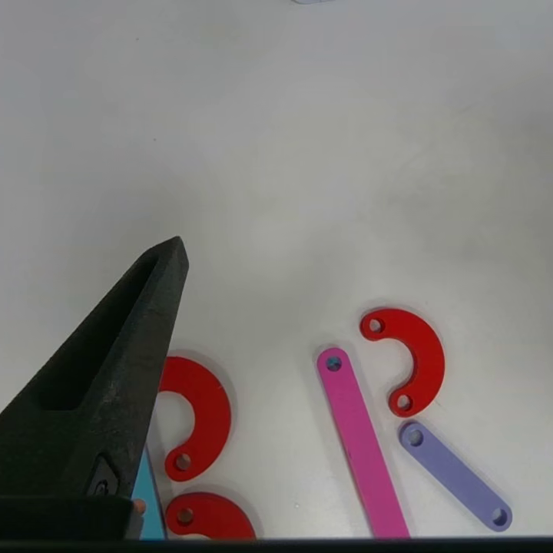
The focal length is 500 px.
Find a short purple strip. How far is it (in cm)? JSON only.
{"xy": [455, 475], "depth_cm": 30.3}
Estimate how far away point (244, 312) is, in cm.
30.5
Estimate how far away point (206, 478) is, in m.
0.28
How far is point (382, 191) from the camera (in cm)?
33.7
